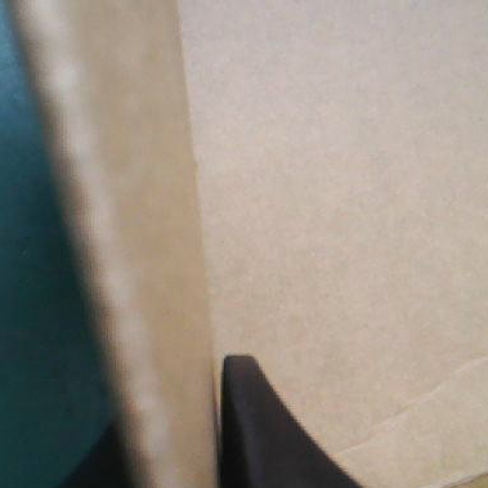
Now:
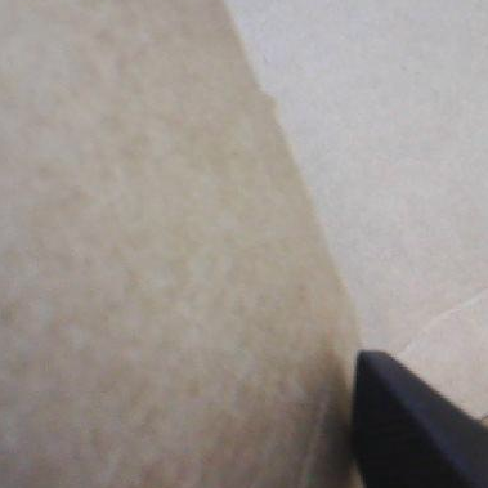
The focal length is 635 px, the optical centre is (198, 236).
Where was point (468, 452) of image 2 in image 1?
on the gripper
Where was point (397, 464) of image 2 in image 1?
on the gripper
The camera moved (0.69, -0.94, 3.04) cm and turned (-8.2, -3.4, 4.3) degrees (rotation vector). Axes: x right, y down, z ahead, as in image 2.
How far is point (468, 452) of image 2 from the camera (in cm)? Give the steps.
Match in image 1: it moves with the camera, so can't triangulate
Estimated depth: about 8.2 cm
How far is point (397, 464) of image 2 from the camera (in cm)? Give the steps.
Match in image 1: it moves with the camera, so can't triangulate
Estimated depth: about 9.8 cm
